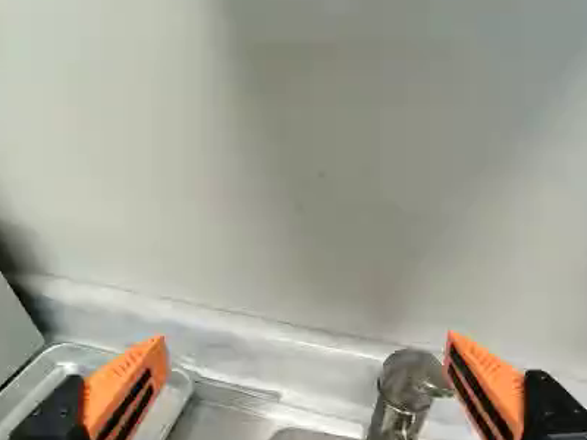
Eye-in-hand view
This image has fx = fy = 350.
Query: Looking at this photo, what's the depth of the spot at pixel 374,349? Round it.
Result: In this image, the depth of the spot at pixel 374,349 is roughly 40cm.
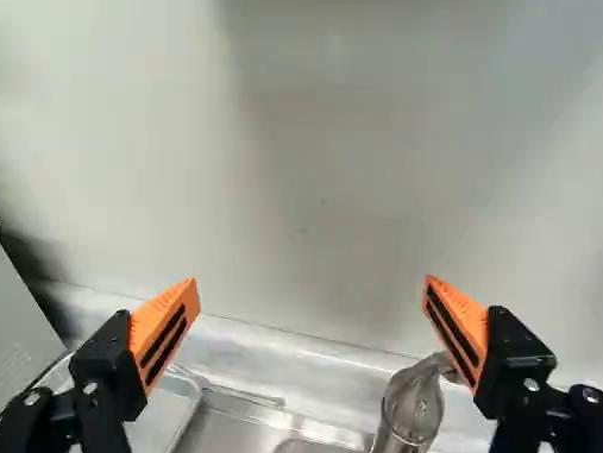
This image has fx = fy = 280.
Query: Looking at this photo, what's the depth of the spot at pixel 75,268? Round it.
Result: In this image, the depth of the spot at pixel 75,268 is roughly 45cm.
